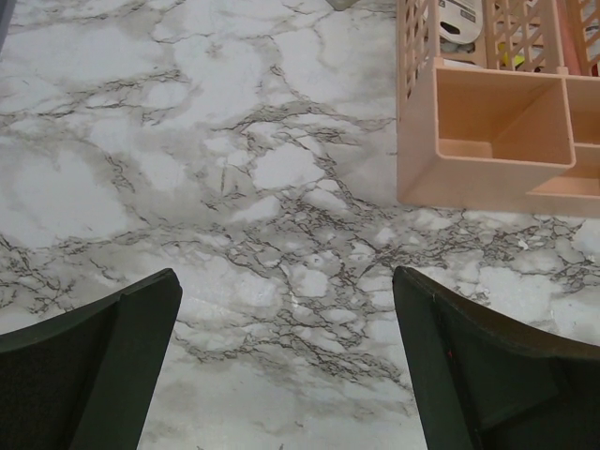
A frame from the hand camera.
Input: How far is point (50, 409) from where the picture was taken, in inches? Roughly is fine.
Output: 3 in
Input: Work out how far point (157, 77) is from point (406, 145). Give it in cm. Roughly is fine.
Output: 22 cm
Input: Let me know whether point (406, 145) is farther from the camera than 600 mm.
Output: no
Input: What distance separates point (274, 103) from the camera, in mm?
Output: 321 mm
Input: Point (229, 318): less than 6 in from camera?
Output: no
